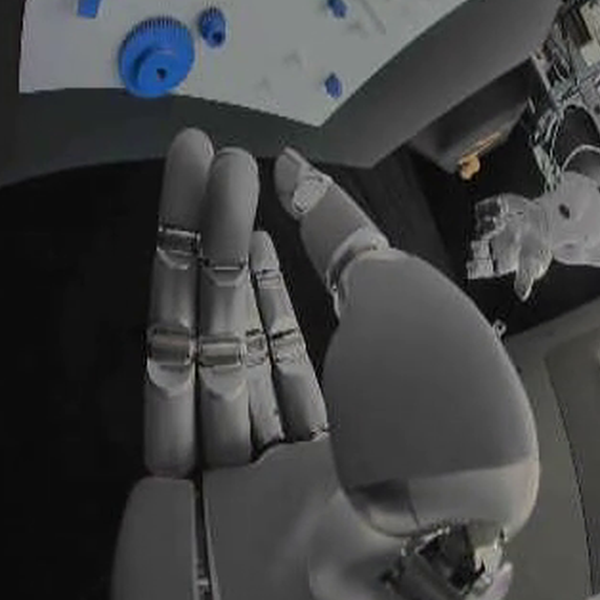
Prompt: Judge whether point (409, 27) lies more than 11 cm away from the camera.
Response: yes

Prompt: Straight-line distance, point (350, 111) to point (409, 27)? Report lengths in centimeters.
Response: about 17.2 cm

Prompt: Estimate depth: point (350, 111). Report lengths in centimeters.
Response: about 39.6 cm

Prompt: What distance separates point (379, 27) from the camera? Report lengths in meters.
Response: about 0.221 m

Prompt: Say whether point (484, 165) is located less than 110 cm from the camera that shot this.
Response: no

